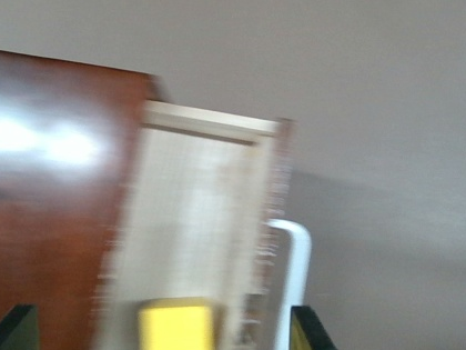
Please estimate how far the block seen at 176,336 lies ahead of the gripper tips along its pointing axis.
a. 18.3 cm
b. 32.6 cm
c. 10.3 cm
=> a
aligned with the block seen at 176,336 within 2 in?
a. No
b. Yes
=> a
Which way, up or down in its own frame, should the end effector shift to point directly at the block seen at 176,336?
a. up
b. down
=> b
